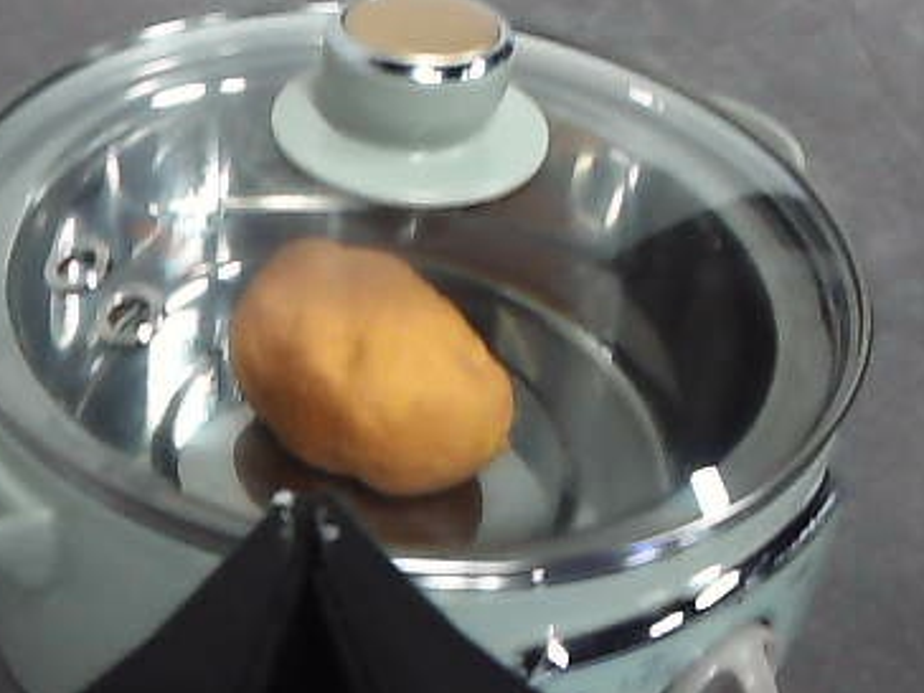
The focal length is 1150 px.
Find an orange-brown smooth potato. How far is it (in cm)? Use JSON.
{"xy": [364, 364], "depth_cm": 32.0}
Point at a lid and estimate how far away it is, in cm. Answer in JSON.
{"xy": [656, 280], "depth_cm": 35.5}
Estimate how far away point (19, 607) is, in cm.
28.5
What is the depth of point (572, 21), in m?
0.703
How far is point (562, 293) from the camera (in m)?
0.377
